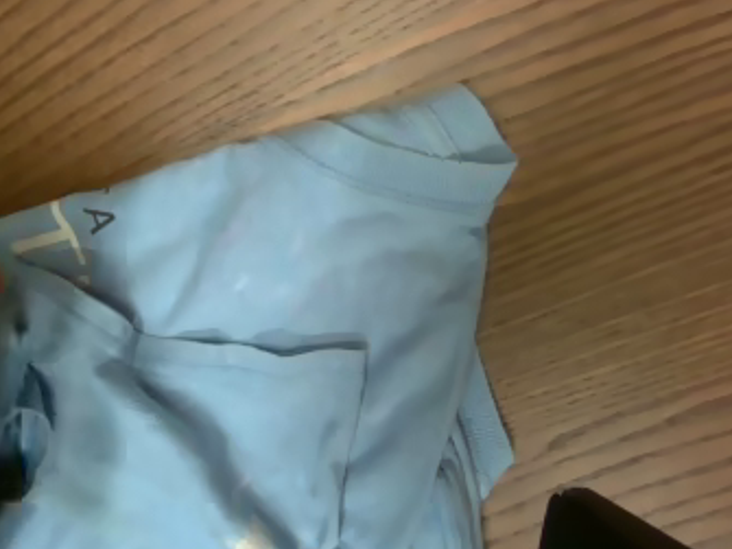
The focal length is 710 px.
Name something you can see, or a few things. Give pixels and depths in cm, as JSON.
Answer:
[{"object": "shirt", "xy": [267, 377], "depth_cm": 28.5}]

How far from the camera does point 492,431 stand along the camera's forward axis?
0.294m

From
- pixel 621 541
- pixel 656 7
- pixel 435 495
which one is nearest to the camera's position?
pixel 621 541

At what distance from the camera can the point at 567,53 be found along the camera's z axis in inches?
10.30

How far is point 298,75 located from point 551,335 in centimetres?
14.0

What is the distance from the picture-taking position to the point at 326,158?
0.854ft

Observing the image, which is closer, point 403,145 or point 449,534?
point 403,145

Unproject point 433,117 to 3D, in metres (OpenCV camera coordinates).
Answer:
(0.023, -0.056, 0.259)

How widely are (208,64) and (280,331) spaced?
10.9 cm

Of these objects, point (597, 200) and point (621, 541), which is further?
point (597, 200)

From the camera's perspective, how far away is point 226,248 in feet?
0.887

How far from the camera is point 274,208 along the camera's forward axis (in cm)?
26.4

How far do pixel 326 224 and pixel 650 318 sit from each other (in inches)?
4.96

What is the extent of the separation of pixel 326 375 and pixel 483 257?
0.075m

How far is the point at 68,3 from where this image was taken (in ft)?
0.882

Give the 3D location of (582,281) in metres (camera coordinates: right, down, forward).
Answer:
(0.080, 0.002, 0.281)

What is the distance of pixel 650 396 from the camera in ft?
0.951

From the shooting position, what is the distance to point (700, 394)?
11.35 inches
